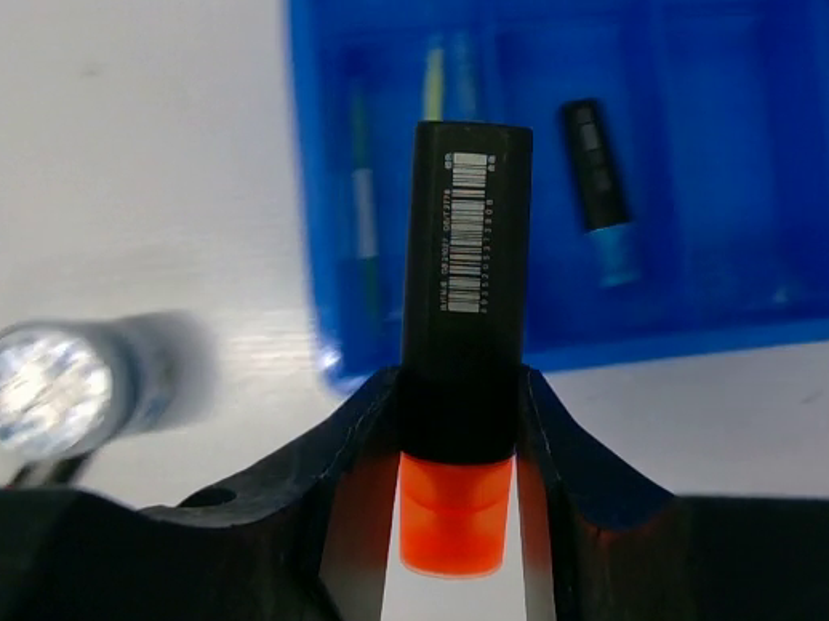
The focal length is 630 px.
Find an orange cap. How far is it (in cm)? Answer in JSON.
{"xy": [453, 504], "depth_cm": 13.9}
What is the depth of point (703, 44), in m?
0.37
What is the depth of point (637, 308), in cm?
35.8
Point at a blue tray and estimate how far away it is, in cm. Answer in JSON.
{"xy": [783, 77], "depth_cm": 35.0}
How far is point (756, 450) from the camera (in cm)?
36.4
